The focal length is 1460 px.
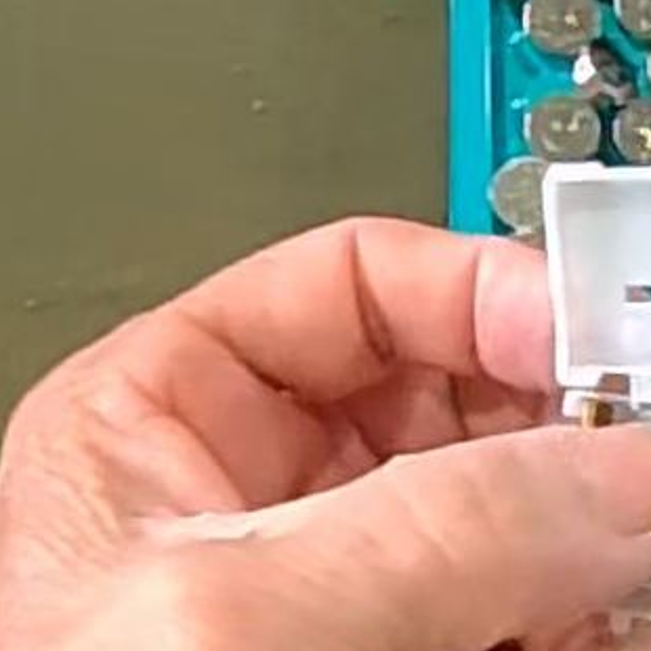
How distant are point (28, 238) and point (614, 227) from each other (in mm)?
115

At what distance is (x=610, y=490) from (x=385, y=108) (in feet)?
0.34

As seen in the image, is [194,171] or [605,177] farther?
[194,171]

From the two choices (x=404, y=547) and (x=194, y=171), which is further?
(x=194, y=171)

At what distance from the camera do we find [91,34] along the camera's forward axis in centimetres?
24.9

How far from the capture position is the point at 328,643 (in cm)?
14.4

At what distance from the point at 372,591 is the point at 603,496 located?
0.03 metres

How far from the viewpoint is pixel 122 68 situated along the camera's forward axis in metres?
0.25

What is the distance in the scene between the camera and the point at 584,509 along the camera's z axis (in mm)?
156

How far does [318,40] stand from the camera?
9.73 inches

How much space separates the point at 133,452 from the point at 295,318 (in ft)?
0.09

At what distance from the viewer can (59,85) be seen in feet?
0.81

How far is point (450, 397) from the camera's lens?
201 mm

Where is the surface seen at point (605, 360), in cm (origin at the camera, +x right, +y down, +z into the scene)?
(3.3, 0.4, 17.0)

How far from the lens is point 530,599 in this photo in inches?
5.94

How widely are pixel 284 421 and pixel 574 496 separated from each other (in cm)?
4.4

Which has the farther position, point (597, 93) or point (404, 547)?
point (597, 93)

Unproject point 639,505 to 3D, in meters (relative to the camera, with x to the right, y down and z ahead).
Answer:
(0.034, 0.019, 0.159)

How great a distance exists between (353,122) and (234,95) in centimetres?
2.1

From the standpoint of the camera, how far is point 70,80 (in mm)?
247

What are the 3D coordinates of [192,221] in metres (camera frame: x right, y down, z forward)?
(-0.022, -0.018, 0.245)
